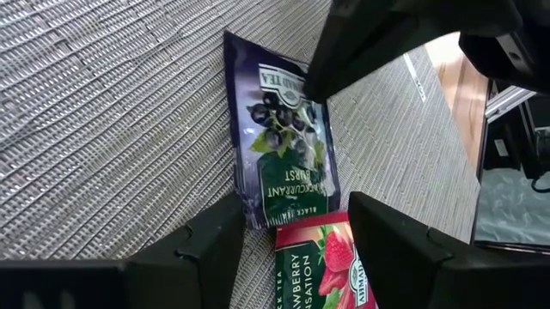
depth at point (251, 203) (mm): 102
point (346, 98) camera depth (mm): 163
point (392, 123) or point (295, 68) in front: point (295, 68)
3D distance between point (295, 68) and point (388, 254) (mm): 86
point-to-point distance point (346, 98)–point (144, 144) (mm): 115
camera-to-point (388, 254) distance (mm): 78
measured depth of point (144, 167) (mm): 90
